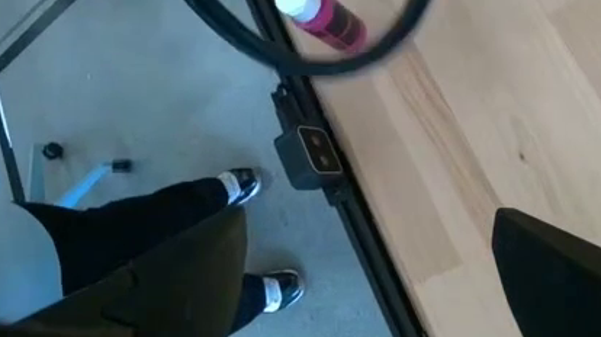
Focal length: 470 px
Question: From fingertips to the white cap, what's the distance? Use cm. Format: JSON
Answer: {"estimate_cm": 25.1}

